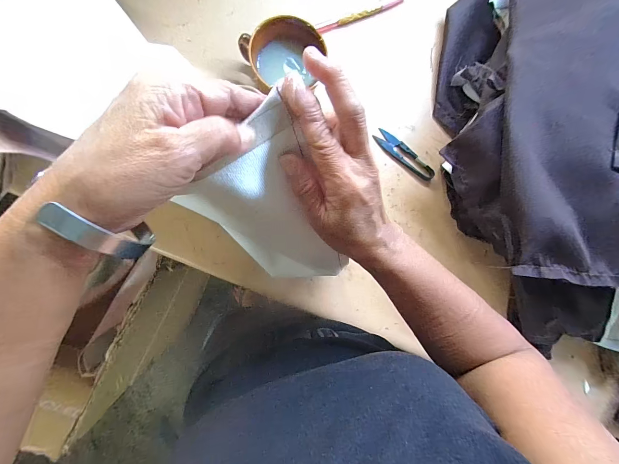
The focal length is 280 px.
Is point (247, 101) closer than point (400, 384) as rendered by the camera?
Yes

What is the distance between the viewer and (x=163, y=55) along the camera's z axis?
1.054 feet

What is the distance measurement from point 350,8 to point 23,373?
1.592ft

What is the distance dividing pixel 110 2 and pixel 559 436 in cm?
54.4

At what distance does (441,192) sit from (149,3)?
0.44 metres

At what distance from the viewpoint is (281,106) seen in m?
0.17

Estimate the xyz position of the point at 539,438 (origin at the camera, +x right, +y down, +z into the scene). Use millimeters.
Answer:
(158, 141, 194)

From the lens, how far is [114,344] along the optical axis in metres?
0.44

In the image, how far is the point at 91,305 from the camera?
0.71 meters

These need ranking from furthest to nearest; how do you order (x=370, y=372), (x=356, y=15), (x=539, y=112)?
(x=356, y=15)
(x=539, y=112)
(x=370, y=372)

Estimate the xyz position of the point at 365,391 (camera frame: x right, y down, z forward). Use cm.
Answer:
(4.0, 11.5, 20.5)

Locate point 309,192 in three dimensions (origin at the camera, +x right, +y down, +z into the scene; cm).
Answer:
(0.0, -2.6, 18.8)

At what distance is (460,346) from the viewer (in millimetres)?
251

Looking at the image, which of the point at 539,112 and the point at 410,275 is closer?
the point at 410,275

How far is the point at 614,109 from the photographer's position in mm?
283

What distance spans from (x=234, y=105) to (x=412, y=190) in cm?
30.2

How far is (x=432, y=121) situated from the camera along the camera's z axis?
1.314 feet

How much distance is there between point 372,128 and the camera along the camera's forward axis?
0.39m

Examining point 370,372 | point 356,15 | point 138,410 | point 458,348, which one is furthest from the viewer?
point 138,410

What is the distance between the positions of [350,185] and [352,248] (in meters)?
0.05

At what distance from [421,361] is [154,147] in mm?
244

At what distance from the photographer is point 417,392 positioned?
0.20 m

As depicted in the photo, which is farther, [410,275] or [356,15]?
[356,15]
